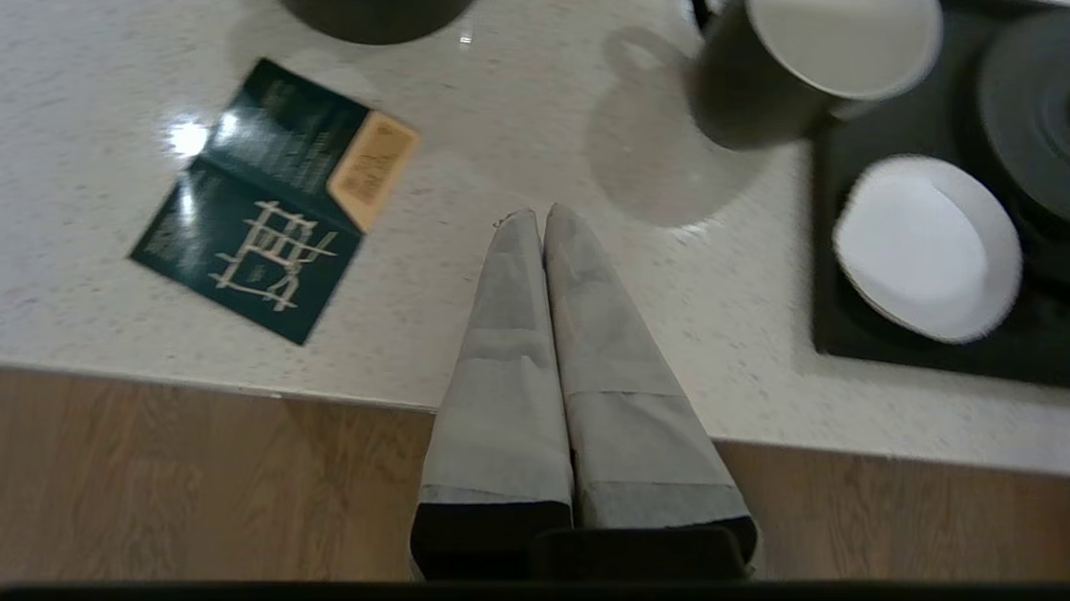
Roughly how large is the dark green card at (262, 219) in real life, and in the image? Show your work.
Physical size ≈ 12.8 cm
Opposite edges: (216, 300), (335, 94)
Size in the image = √((335 − 216)² + (300 − 94)²) = 238 px
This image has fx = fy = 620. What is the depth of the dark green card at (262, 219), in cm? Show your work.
Distance from the camera = focal length × physical size ÷ size in the image = 620 × 12.8 ÷ 238 = 33.3 cm
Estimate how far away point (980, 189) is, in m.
0.352
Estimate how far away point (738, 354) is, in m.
0.336
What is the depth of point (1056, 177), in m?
0.356
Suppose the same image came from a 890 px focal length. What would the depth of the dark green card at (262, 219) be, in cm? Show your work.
Distance from the camera = focal length × physical size ÷ size in the image = 890 × 12.8 ÷ 238 = 47.9 cm
